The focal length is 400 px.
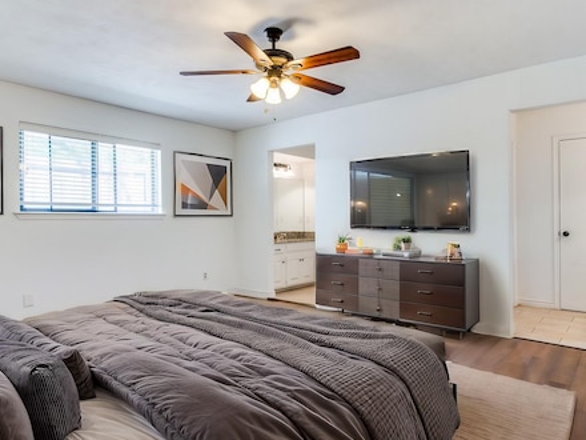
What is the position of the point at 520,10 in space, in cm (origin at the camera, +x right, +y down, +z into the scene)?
(153, -141, 257)

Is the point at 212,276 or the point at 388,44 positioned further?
the point at 212,276

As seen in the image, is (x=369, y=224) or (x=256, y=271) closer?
(x=369, y=224)

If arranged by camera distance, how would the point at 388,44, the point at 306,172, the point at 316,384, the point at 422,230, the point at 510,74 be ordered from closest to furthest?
the point at 316,384 < the point at 388,44 < the point at 510,74 < the point at 422,230 < the point at 306,172

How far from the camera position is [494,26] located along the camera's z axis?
9.16 ft

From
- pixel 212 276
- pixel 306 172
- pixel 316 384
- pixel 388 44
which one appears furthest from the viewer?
pixel 306 172

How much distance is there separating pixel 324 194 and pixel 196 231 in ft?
6.29

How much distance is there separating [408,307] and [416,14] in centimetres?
272

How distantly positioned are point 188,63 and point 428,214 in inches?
112

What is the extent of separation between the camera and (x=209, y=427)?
3.57 feet

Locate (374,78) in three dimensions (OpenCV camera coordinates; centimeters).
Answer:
(82, -141, 386)

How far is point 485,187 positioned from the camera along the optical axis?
12.8 ft

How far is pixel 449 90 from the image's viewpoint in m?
4.10

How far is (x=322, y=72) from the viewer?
370 centimetres

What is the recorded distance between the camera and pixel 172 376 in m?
1.34

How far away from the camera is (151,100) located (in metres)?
4.60

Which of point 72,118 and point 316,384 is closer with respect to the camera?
point 316,384

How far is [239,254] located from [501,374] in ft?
13.5

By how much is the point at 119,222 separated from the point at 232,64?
2.50 meters

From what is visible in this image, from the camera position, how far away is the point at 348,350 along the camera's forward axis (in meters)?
1.73

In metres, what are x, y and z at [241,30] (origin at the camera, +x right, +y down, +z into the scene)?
(-0.37, -1.38, 2.85)

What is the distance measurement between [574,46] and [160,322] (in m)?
3.73

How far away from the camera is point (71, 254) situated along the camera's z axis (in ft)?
14.6
